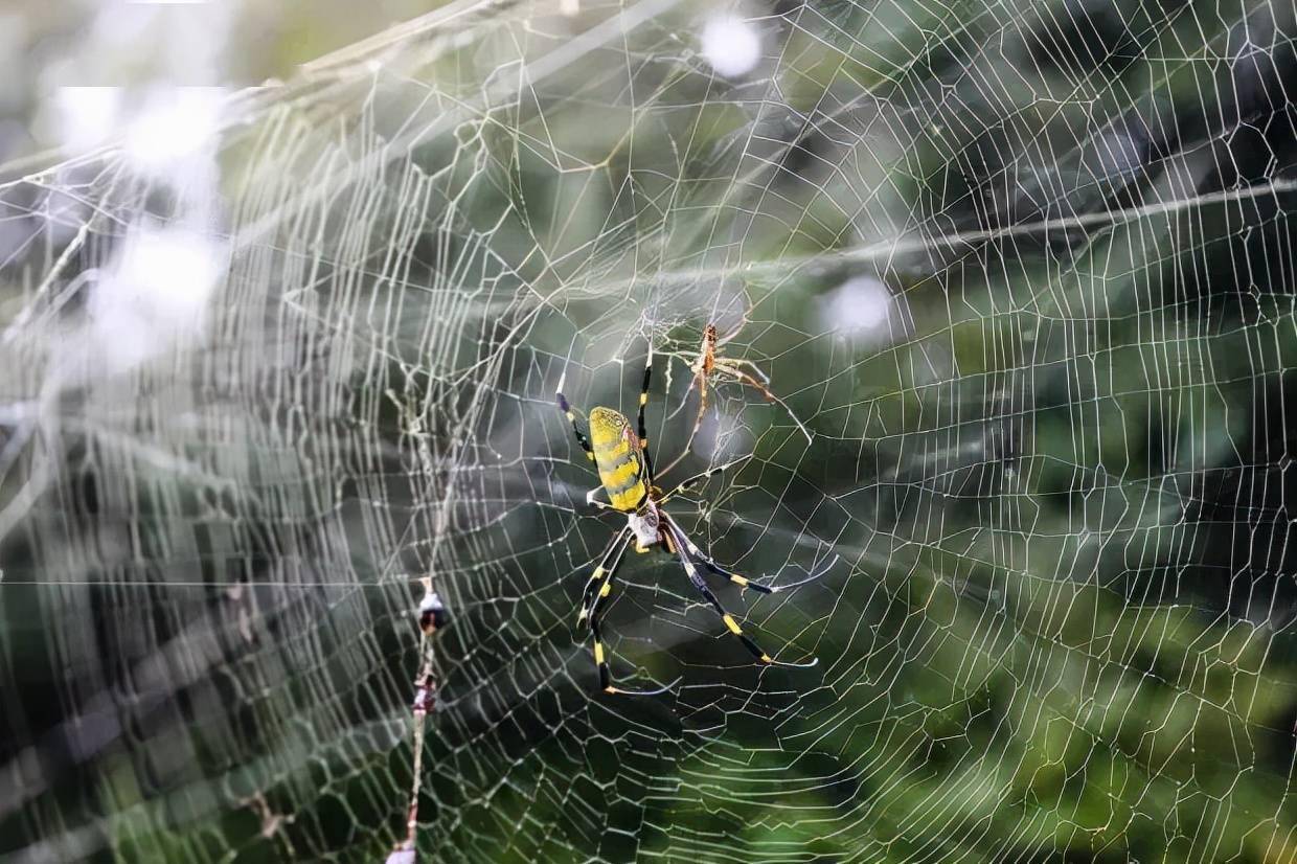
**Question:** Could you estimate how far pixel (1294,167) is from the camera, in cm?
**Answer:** ~15.6 cm.

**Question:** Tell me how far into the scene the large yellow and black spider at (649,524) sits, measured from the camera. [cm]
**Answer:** ~15.6 cm.

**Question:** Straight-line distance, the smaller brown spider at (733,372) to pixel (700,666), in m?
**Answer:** ~0.054 m.

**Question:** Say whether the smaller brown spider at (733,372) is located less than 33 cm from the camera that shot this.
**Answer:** Yes.

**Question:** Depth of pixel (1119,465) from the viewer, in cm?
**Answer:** ~17.5 cm.

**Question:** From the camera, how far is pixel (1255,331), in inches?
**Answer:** ~6.6 in.

